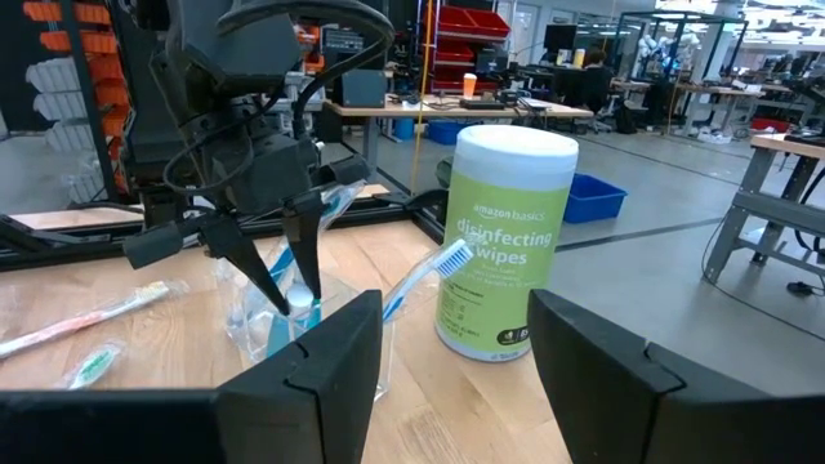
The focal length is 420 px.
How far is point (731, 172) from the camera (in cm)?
464.3
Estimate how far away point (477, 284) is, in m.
0.377
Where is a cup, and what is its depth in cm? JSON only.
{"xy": [471, 79], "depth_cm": 282.8}
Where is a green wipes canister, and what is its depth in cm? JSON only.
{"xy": [513, 165], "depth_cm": 32.7}
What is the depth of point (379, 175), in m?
3.392
